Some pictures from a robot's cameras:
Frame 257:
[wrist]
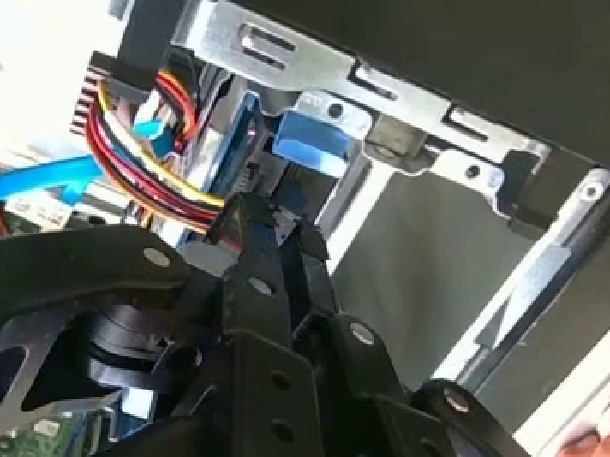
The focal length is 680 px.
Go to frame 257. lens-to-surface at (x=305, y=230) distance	15.9 cm
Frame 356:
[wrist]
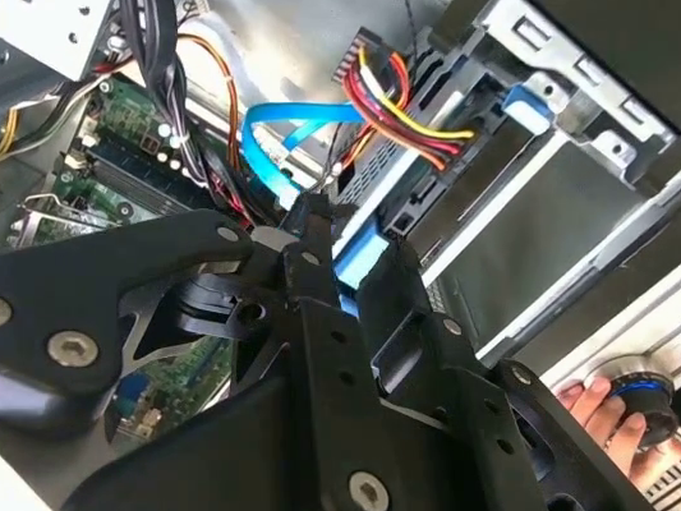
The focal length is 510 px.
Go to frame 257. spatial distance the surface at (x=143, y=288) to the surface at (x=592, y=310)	11.1 cm
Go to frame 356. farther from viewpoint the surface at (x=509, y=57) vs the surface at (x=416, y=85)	the surface at (x=416, y=85)
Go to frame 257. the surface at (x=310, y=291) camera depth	13.7 cm
